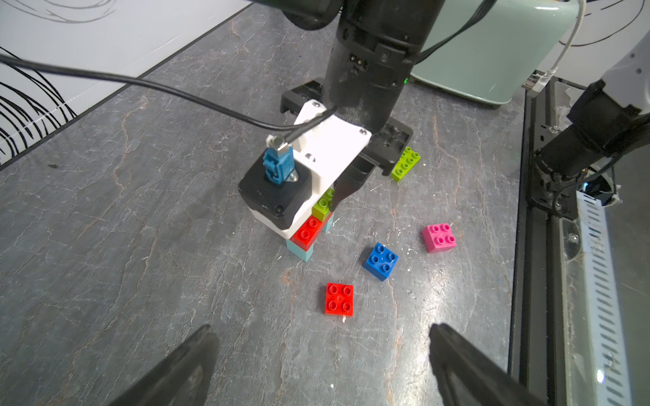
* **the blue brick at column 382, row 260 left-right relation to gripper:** Right.
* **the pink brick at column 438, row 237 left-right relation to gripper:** Right.
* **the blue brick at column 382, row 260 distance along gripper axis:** 16 cm.
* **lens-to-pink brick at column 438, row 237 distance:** 30 cm.
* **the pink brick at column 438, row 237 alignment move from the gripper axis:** 15 cm right, 9 cm down.
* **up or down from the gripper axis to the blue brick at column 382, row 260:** Down.
